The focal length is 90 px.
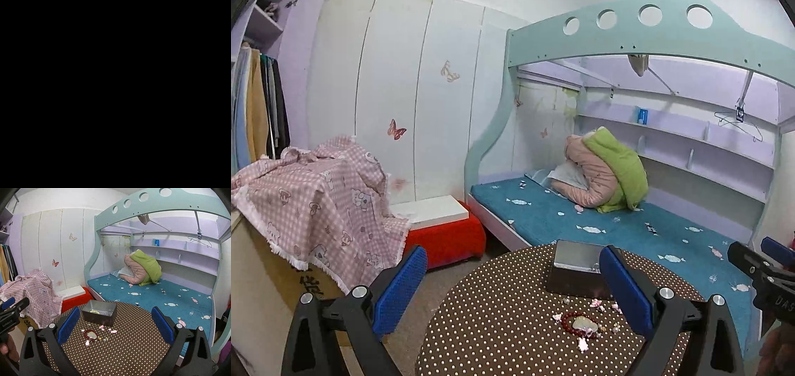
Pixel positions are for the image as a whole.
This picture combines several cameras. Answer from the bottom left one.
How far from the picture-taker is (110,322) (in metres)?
0.344

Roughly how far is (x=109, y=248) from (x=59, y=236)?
3.261 ft

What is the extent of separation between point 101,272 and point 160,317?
5.659 ft

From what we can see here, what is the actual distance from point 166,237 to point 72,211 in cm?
173.3

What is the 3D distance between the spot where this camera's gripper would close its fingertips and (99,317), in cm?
25.6

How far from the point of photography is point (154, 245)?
1465mm

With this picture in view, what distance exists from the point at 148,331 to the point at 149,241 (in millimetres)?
1741

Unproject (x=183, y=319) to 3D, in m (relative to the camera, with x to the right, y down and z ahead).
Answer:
(0.645, 0.356, 0.608)

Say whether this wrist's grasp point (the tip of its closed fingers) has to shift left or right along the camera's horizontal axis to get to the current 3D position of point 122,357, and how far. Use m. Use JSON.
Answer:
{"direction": "right", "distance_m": 0.023}

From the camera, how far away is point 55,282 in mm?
1278

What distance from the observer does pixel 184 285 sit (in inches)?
47.92

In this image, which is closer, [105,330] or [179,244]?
[105,330]

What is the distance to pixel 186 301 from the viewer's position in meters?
0.852

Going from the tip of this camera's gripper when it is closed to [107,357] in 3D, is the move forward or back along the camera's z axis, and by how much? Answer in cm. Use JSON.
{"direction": "forward", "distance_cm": 9.1}

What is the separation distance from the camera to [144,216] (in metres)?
0.690

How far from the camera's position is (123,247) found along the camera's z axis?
189.6 cm

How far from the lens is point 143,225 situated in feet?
5.104

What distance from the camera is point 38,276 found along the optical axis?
85.1 centimetres

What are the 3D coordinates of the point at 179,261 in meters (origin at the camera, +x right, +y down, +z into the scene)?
(1.036, -0.330, 1.146)

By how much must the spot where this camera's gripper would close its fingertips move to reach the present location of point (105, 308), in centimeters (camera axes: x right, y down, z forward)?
(-5.3, 9.9, 31.3)

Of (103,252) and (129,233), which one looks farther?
(129,233)

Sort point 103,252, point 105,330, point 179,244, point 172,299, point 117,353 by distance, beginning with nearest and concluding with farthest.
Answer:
point 117,353
point 105,330
point 172,299
point 179,244
point 103,252

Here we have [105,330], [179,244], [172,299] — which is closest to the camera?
[105,330]

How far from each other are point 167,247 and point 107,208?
1121 mm

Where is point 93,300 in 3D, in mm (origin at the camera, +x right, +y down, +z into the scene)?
(-111, 94, 439)

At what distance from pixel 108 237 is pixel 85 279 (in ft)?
3.077

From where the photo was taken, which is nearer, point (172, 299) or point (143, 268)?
point (172, 299)
